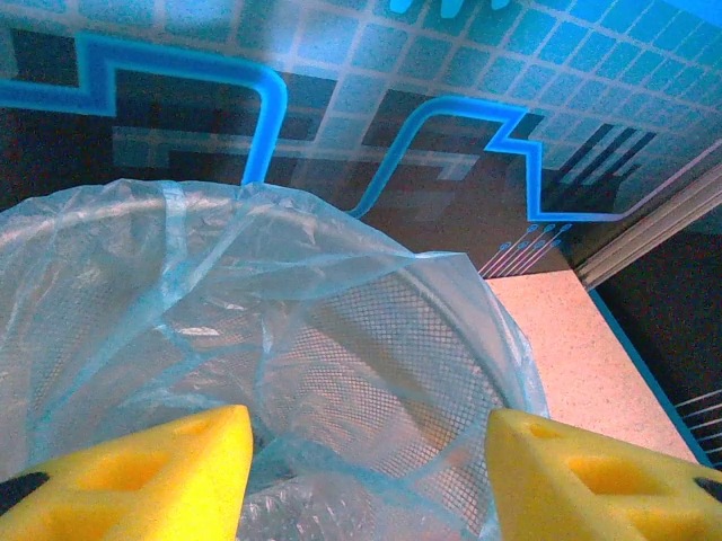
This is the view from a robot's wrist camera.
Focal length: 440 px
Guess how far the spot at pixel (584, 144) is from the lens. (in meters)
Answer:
0.465 m
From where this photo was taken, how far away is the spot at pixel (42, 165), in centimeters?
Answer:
26.8 cm
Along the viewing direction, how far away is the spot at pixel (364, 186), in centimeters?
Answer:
39.8 cm
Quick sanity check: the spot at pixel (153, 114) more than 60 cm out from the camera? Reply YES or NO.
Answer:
NO
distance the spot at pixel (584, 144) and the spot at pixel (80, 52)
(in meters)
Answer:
0.453 m
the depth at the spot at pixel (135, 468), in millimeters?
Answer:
71 mm
